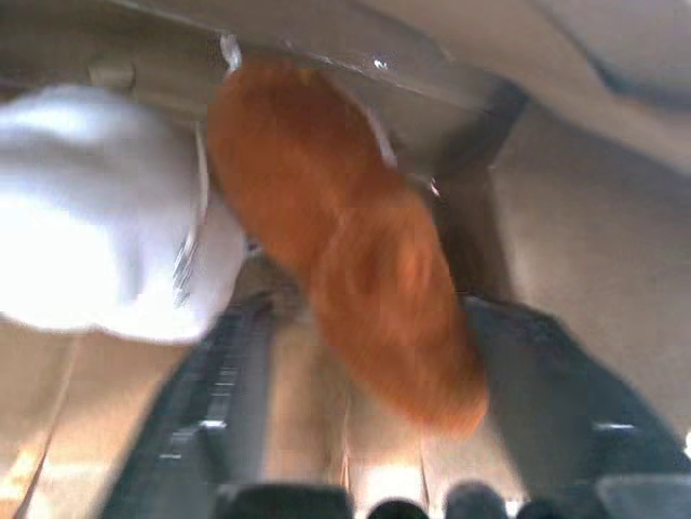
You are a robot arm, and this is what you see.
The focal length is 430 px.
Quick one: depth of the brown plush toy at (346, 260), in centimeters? 9.8
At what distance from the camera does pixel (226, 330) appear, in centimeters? 9.2
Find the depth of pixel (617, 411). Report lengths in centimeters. 6.6
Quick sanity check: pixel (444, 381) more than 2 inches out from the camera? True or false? true
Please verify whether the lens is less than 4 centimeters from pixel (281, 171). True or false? false
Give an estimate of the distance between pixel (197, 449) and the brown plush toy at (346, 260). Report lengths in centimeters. 5.1
